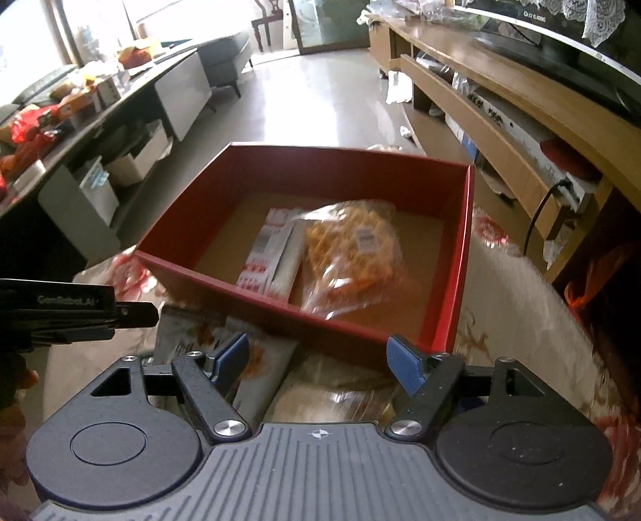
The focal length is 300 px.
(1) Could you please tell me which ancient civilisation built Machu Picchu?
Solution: Machu Picchu was built by the Inca civilisation.
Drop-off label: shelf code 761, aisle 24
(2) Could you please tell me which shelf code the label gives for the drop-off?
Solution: Shelf code 761
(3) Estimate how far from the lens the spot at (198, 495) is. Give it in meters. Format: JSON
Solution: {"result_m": 0.036}
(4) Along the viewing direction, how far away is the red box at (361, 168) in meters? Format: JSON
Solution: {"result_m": 0.287}
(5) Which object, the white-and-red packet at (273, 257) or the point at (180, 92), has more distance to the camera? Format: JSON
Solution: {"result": "point at (180, 92)"}
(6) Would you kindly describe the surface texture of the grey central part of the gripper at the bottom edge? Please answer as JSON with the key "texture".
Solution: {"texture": "ridged"}
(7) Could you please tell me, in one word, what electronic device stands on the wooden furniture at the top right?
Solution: Television
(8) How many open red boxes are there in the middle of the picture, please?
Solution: There is one open red box.
